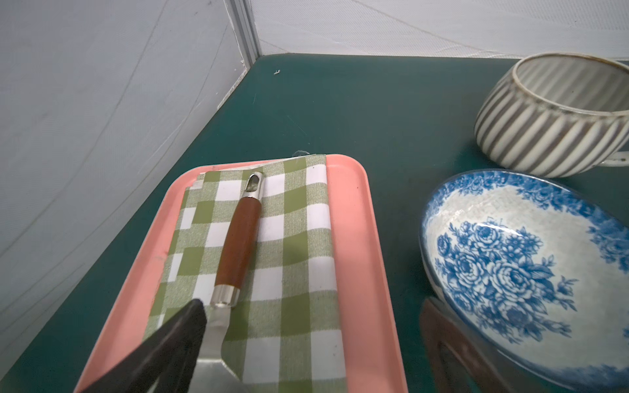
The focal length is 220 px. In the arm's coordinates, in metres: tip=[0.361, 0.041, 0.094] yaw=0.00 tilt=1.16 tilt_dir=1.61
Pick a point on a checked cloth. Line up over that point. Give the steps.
Checked cloth: at (300, 258)
Spot straight below the gripper: (323, 340)
Gap right in the picture ≈ -0.017 m
Gap up in the picture ≈ 0.056 m
Picture right, in the arm's axes = (cos(yaw), sin(yaw)) = (cos(0.00), sin(0.00)) = (1.000, 0.000)
Picture up, in the arm's axes = (-sin(yaw), cos(yaw)) = (0.000, 1.000)
Move = gap right × picture right + gap up × picture up = -0.017 × (1.000, 0.000) + 0.056 × (0.000, 1.000) = (-0.017, 0.056) m
Goal = tip + move = (0.361, 0.041) + (-0.017, 0.056) = (0.344, 0.097) m
Length of the move = √((-0.017)² + 0.056²) = 0.059 m
Lined up before the move (within 0.02 m)? 0.059 ≥ 0.02, so no
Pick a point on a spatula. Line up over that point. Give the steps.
Spatula: at (241, 238)
Spot straight below the gripper: (323, 340)
Gap right in the picture ≈ -0.066 m
Gap up in the picture ≈ 0.069 m
Picture right, in the arm's axes = (cos(yaw), sin(yaw)) = (cos(0.00), sin(0.00)) = (1.000, 0.000)
Picture up, in the arm's axes = (-sin(yaw), cos(yaw)) = (0.000, 1.000)
Move = gap right × picture right + gap up × picture up = -0.066 × (1.000, 0.000) + 0.069 × (0.000, 1.000) = (-0.066, 0.069) m
Goal = tip + move = (0.361, 0.041) + (-0.066, 0.069) = (0.295, 0.110) m
Length of the move = √((-0.066)² + 0.069²) = 0.095 m
Lined up before the move (within 0.02 m)? 0.095 ≥ 0.02, so no
